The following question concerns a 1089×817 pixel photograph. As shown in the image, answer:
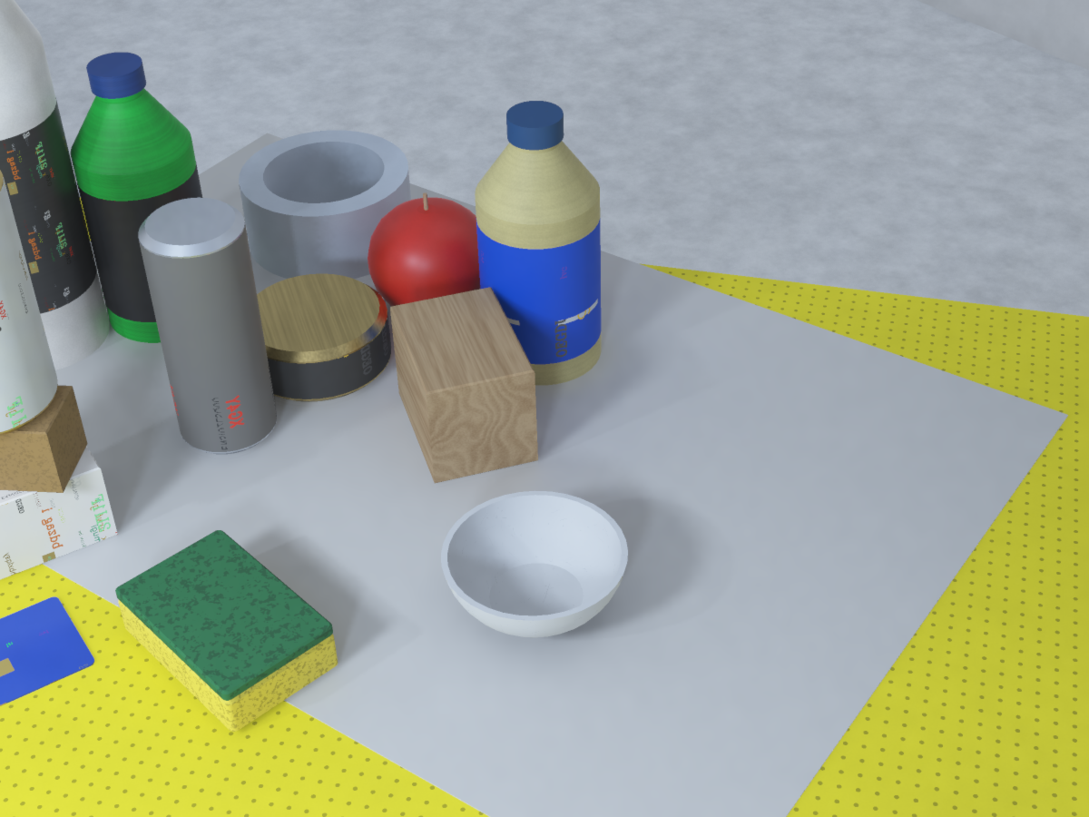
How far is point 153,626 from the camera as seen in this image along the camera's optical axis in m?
0.75

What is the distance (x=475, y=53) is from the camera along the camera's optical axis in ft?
10.81

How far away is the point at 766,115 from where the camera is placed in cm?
305.8

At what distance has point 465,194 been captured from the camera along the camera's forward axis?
2865 mm

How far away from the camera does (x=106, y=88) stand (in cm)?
88.3

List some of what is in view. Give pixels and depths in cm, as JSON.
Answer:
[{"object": "bottle", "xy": [543, 244], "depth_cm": 86.5}, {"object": "sponge", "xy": [227, 628], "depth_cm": 74.3}]

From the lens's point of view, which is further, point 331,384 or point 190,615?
point 331,384

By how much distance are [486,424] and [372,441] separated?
0.08 metres

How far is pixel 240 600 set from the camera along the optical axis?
757mm

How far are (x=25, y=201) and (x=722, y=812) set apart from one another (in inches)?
19.41

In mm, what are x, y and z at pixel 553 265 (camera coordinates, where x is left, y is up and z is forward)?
(-5, 77, 874)

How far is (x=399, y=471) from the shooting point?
2.849 ft

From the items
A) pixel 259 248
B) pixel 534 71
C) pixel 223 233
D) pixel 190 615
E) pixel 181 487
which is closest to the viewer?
pixel 190 615

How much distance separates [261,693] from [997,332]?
0.48 m

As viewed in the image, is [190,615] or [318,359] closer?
[190,615]

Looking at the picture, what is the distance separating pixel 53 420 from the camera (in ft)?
2.55

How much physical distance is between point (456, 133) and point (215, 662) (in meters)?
2.39

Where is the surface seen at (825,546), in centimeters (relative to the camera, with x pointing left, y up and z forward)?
(-14.0, -6.9, 81.4)
